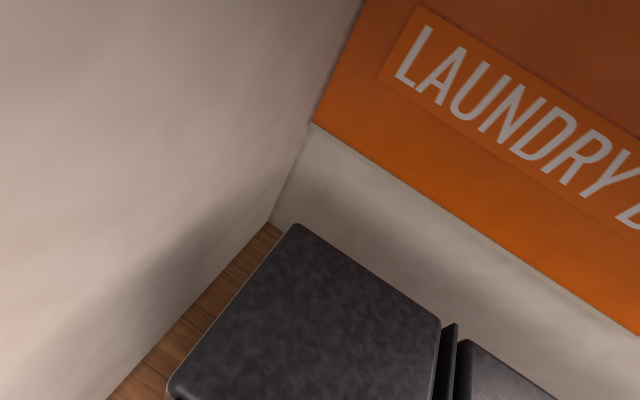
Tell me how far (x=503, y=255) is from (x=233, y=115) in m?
2.322

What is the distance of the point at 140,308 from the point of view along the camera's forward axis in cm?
156.4

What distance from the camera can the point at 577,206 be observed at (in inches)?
73.68

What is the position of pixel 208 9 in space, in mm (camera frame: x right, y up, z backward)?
(-279, 477, -755)

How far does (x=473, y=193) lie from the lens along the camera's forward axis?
2131 millimetres

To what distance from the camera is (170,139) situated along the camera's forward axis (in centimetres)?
93.4

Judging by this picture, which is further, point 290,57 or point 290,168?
point 290,168

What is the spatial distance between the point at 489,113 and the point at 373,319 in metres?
1.381

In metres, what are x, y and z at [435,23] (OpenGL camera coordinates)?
(0.636, 0.972, -1.659)

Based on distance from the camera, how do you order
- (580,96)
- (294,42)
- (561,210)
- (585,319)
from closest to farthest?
(294,42), (580,96), (561,210), (585,319)

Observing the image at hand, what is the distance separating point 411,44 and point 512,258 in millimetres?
1709

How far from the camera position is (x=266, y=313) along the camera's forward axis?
1.137m

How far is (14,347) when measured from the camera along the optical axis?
869mm

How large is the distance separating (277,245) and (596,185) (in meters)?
1.881

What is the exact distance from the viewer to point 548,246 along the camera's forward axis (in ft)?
6.944

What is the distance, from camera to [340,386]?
42.29 inches

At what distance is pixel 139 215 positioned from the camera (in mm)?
1035

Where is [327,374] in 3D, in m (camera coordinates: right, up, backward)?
(0.027, -0.628, -1.083)

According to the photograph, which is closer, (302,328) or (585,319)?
(302,328)

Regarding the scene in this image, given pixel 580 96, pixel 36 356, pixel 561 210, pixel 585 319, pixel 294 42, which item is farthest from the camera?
pixel 585 319

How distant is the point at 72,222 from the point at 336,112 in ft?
5.847

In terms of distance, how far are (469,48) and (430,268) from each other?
1.883 meters

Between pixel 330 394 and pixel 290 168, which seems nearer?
pixel 330 394
